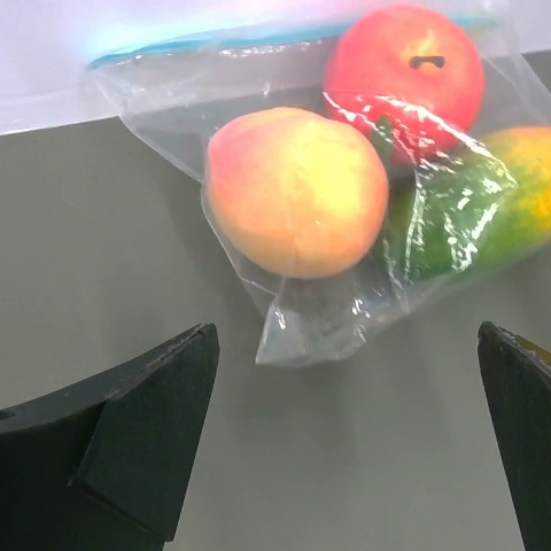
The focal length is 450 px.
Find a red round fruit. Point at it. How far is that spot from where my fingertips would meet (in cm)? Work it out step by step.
Where the fingertips would meet: at (346, 334), depth ≈ 14.9 cm
Red round fruit: at (404, 63), depth ≈ 19.7 cm
Forward = object depth - fingertip depth = 19.7 - 14.9 = 4.8 cm
Right of the fingertips ≈ 2.6 cm
Down from the fingertips ≈ -11.3 cm
Distance = sqrt(forward^2 + right^2 + down^2) = sqrt(4.8^2 + 2.6^2 + (-11.3)^2) = 12.5 cm
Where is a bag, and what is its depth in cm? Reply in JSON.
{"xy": [381, 155], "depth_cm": 19.1}
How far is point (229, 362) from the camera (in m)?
0.208
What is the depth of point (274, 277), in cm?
22.3
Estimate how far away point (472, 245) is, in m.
0.195
